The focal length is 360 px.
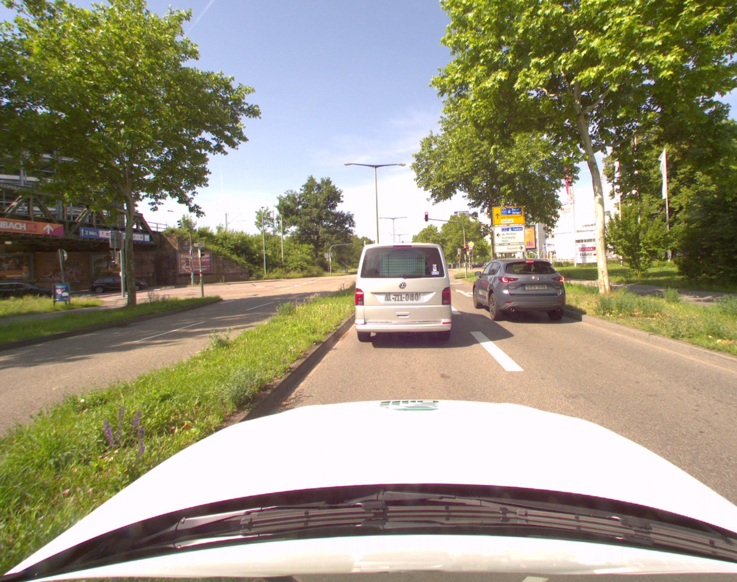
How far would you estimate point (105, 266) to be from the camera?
1741 inches

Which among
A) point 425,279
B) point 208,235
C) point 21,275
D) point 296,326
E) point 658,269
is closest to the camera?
point 425,279

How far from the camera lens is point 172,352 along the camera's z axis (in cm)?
766

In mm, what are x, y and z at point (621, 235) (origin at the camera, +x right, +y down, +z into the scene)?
(15722, -3332, 21000)

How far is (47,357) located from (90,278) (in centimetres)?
4264

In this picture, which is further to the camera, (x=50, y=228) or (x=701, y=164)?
(x=50, y=228)

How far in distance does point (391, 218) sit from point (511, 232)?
4600 cm

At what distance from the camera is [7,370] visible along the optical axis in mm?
7301

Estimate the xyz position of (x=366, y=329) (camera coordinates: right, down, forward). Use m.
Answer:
(0.00, 0.67, 6.61)

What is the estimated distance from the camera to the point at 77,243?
4190cm

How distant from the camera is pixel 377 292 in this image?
6649 millimetres

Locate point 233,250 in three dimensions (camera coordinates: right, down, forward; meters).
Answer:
(-18.53, -5.65, 52.91)

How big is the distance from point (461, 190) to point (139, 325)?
820 inches

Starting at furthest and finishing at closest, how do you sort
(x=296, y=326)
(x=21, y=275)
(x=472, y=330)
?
(x=21, y=275)
(x=472, y=330)
(x=296, y=326)

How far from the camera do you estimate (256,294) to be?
25.8m

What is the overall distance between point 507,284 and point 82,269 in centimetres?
4917

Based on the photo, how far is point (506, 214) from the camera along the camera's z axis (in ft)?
73.0

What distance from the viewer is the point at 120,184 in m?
18.0

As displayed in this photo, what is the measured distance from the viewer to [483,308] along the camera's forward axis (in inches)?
469

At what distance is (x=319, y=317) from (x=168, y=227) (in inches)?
1831

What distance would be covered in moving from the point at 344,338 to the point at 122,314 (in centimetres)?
1100

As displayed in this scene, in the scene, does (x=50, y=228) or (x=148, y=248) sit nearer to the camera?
(x=50, y=228)

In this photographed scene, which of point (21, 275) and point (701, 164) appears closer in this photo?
point (701, 164)
